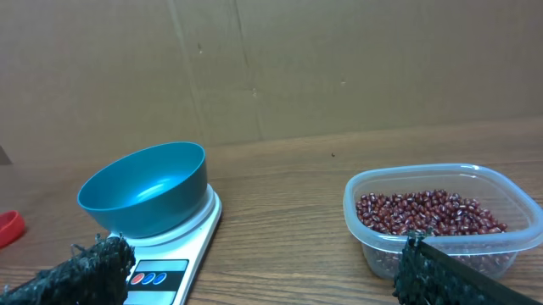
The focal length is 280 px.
Given the white scale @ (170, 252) and the teal-blue bowl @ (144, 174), the closer one to the gripper is the white scale.
